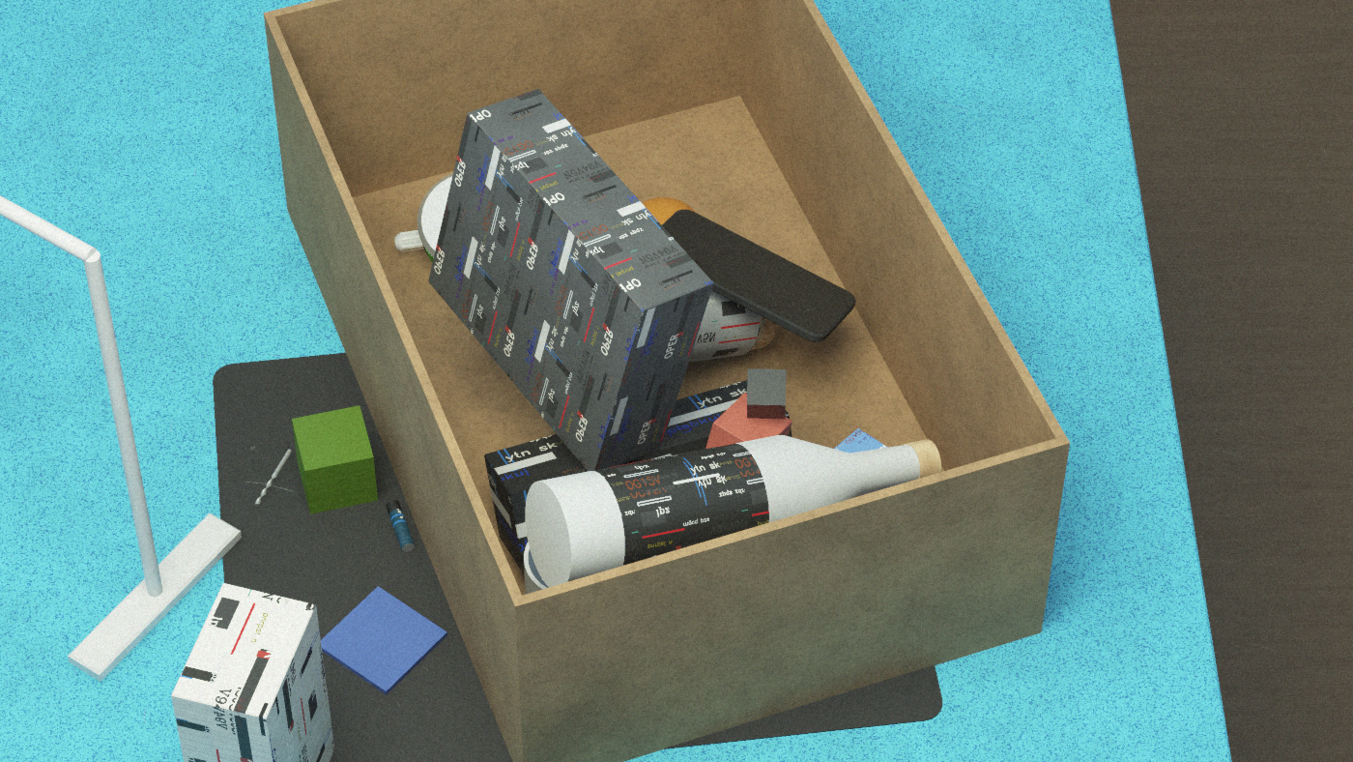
(1) Is the cube @ x=765, y=394 less than 3.4 m out from the lens? Write 1 for yes and 0 for no.
Solution: 1
(2) Checking: how far is the bottle @ x=699, y=499 from my camera right now?
Solution: Close to 2.26 m.
(3) How far off is the bottle @ x=699, y=499 from the cube @ x=765, y=394?
Solution: That's roughly 0.14 m.
(4) Is the spot at pixel x=258, y=725 nearer to the camera than the spot at pixel x=1267, y=723, or the other way round?
Solution: Going with the spot at pixel x=258, y=725.
